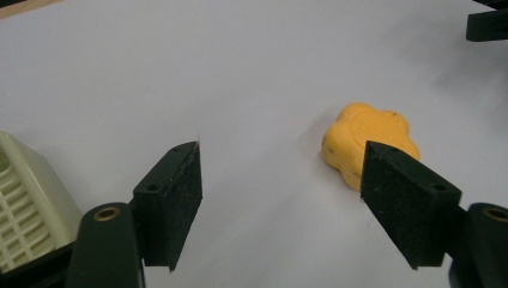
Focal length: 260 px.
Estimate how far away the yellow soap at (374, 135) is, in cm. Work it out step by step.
True size ≈ 6.2 cm
Edge pixels: (326, 161), (405, 120)
Size in the image = √((405 − 326)² + (161 − 120)²) = 89 px
Distance from the camera = focal length × true size / size in the image = 260 × 6.2 / 89 = 18.1 cm
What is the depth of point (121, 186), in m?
0.18
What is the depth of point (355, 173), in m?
0.17
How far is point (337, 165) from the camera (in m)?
0.19
